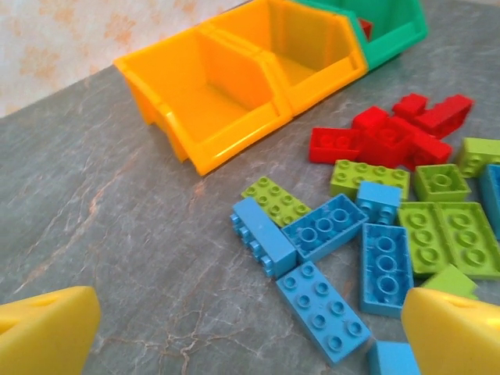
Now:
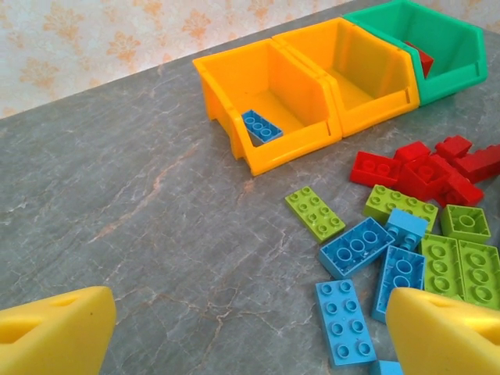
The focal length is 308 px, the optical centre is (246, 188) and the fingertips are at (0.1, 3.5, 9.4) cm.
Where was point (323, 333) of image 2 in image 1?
[309, 339]
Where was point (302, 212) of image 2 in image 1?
[263, 206]
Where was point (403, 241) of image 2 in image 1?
[378, 215]
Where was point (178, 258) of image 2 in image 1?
[127, 288]
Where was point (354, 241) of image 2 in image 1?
[320, 220]
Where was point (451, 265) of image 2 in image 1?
[436, 231]
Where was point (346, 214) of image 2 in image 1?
[312, 199]
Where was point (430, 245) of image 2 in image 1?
[408, 214]
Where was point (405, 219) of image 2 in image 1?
[376, 191]
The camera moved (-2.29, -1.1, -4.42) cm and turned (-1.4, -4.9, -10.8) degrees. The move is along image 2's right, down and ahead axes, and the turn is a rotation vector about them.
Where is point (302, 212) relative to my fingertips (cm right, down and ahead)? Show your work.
Same point in image 1: (263, 206)
Lens distortion: small
Without the rotation = (263, 206) rotated by (1.4, 4.9, 10.8) degrees = (286, 204)
Disparity in x = 286 - 302 = -16 px
Pixels from centre = 286 - 246 = 40 px
Depth = (focal length × move right - pixels from centre × move ahead) / disparity = (308 × (-2.29) - 40 × (-4.42)) / (-16) = (-705.32 - (-176.8)) / (-16) = -528.52 / (-16) = 33.0 cm
Right of the camera = (x - centre x) × depth / focal length = (302 - 246) × 33.0 / 308 = 6.0 cm
Down from the camera = (y - centre y) × depth / focal length = (212 - 188) × 33.0 / 308 = 2.6 cm
Offset = (right, down, depth) - fingertips = (6.0, 2.6, 33.0) - (0.1, 3.5, 9.4) = (5.9, -0.9, 23.6) cm
Between the fingers? no
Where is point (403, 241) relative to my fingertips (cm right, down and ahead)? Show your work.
Same point in image 1: (378, 215)
Lens distortion: small
Without the rotation = (378, 215) rotated by (1.4, 4.9, 10.8) degrees = (403, 236)
Disparity in y = 236 - 241 = -5 px, too small to triangulate
Depth by eye ≈ 28.8 cm
Right of the camera = (x - centre x) × depth / focal length = (403 - 246) × 28.8 / 308 = 14.7 cm
Down from the camera = (y - centre y) × depth / focal length = (241 - 188) × 28.8 / 308 = 5.0 cm
Offset = (right, down, depth) - fingertips = (14.7, 5.0, 28.8) - (0.1, 3.5, 9.4) = (14.6, 1.5, 19.4) cm
Between the fingers? no
